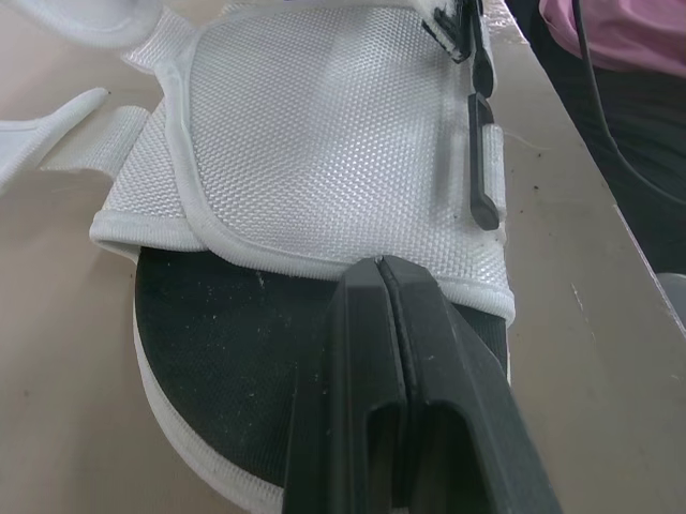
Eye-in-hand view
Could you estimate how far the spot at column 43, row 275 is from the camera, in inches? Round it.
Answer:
5
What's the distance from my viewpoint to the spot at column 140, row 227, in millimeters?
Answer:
105
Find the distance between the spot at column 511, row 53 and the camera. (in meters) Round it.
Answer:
0.20
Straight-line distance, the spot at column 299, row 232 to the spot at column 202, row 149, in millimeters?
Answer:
38
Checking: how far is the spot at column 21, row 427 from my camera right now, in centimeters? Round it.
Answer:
9
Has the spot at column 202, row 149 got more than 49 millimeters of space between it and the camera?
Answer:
yes
